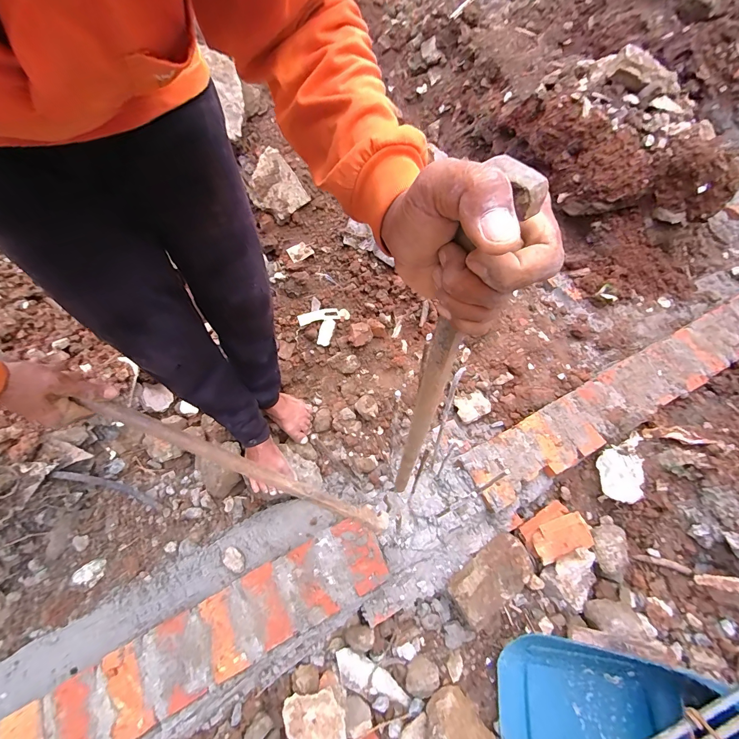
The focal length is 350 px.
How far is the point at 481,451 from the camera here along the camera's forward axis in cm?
91.1

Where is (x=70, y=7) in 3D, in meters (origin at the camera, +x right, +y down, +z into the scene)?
(-0.156, -0.189, 0.183)

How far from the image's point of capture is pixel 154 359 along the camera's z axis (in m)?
0.554

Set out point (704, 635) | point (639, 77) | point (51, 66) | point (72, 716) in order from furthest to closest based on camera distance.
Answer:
point (639, 77)
point (704, 635)
point (72, 716)
point (51, 66)

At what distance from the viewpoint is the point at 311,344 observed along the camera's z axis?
1.032m

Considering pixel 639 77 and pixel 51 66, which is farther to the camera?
pixel 639 77

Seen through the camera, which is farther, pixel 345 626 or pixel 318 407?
pixel 318 407

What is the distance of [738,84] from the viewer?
1.554 m

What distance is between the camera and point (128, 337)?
1.710 feet

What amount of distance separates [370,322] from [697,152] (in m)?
1.085

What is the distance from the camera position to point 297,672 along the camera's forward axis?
2.452ft

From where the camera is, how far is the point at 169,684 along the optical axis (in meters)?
0.691

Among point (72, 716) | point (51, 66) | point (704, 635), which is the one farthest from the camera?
point (704, 635)

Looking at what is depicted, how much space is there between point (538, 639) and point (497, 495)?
29.5 cm

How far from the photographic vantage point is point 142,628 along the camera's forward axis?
801 millimetres

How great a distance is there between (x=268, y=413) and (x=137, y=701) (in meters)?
0.618

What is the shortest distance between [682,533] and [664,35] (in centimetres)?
220.3

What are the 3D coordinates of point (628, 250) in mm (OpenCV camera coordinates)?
(922, -425, 1243)

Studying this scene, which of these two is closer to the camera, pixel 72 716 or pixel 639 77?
pixel 72 716

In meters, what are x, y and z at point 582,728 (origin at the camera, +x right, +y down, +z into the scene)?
(0.410, 0.691, 0.672)

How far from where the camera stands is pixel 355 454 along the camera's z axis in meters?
0.973

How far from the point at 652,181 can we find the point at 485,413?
94.1 cm

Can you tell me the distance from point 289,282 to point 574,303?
997 mm
